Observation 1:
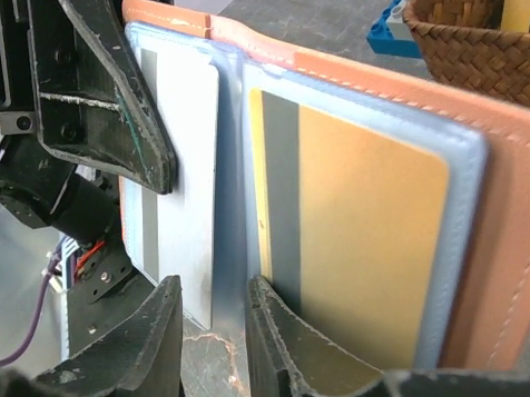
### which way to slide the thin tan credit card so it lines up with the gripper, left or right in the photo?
left

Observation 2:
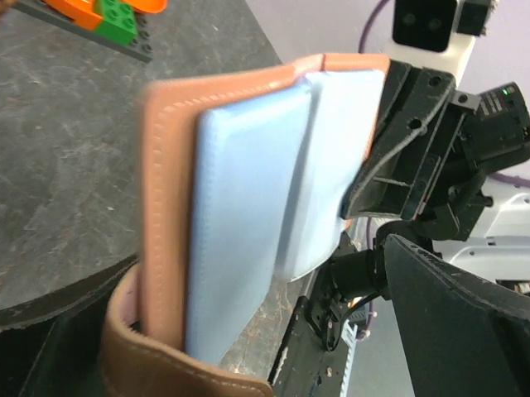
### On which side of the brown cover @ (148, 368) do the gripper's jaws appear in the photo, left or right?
right

